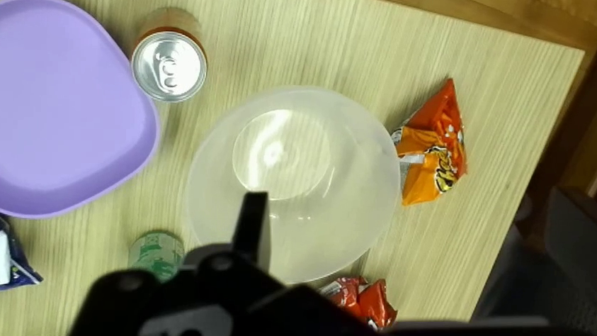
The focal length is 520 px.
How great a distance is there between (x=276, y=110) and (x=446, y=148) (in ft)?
0.603

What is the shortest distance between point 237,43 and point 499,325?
1.427 ft

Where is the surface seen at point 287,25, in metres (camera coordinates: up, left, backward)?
(0.137, 0.010, -0.494)

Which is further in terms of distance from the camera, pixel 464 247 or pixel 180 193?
pixel 464 247

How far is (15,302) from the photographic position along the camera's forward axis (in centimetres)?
56.1

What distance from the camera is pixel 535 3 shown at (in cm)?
131.4

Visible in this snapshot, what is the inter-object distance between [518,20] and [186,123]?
1116 millimetres

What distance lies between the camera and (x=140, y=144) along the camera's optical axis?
504mm

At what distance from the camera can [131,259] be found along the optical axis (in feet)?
1.724

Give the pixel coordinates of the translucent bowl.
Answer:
(314, 178)

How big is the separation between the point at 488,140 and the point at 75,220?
46.1cm

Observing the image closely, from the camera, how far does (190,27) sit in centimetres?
41.6

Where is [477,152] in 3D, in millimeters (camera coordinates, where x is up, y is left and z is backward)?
(19, -210, -601)

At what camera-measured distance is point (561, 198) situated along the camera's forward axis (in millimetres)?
149

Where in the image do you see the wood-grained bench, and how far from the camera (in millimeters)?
(501, 108), 582 millimeters

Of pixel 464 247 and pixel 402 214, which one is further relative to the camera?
pixel 464 247

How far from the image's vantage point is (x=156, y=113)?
1.556ft

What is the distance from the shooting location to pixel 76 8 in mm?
423
